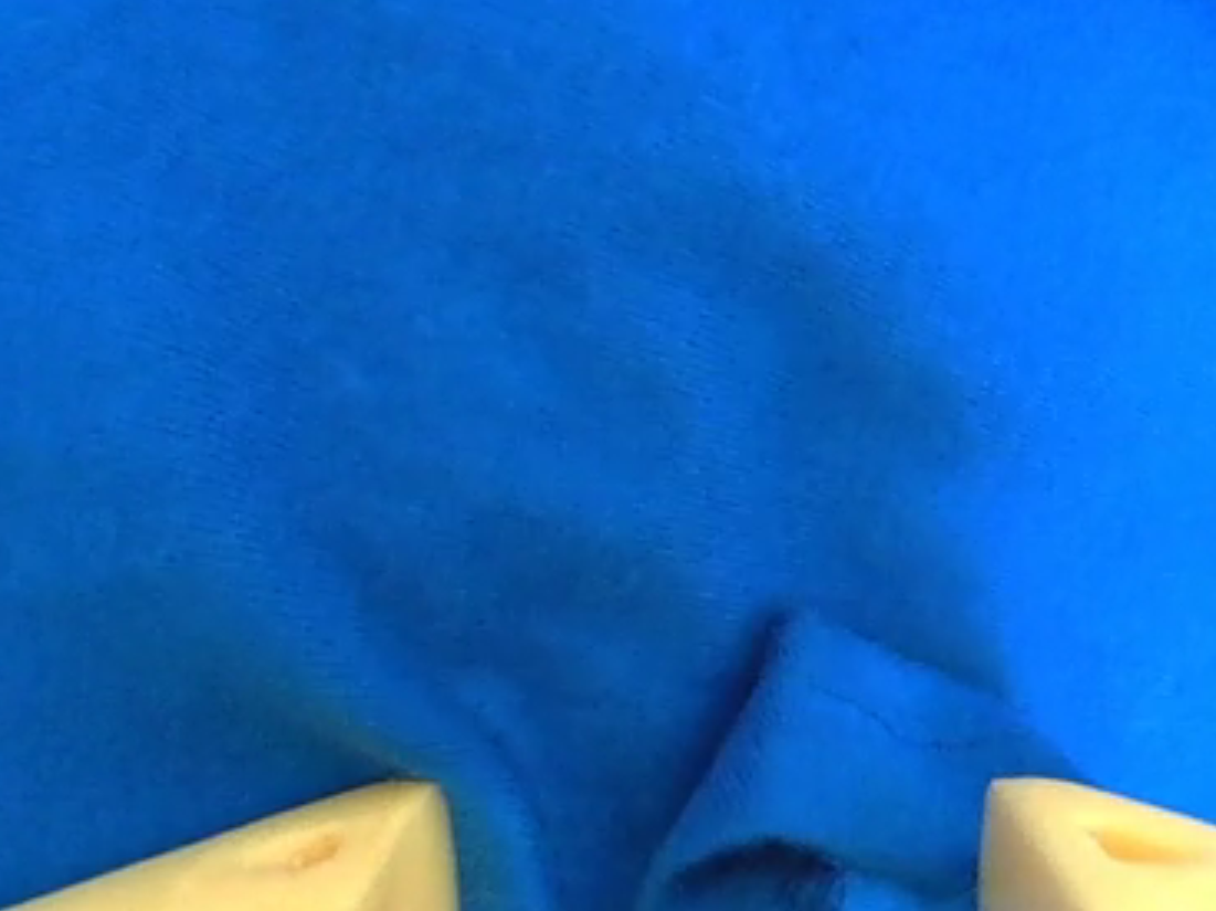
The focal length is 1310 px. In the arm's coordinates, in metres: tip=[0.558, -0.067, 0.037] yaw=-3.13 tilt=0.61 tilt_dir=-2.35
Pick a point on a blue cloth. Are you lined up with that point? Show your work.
Blue cloth: at (700, 213)
Where the gripper would land if lowered vertically: (706, 842)
Offset right in the picture ≈ 0.001 m
Offset up in the picture ≈ 0.046 m
Picture right, in the arm's axes = (cos(yaw), sin(yaw)) = (cos(-3.13), sin(-3.13)) = (-1.000, -0.012)
Picture up, in the arm's axes = (-sin(yaw), cos(yaw)) = (0.012, -1.000)
Move = offset right · picture right + offset up · picture up = 0.001 · (-1.000, -0.012) + 0.046 · (0.012, -1.000) = (0.000, -0.046) m
Goal = tip + move = (0.558, -0.067) + (0.000, -0.046) = (0.558, -0.113) m
Distance to move = √(0.000² + (-0.046)²) = 0.046 m
Lined up (within 0.02 m)? 0.046 ≥ 0.02, so no
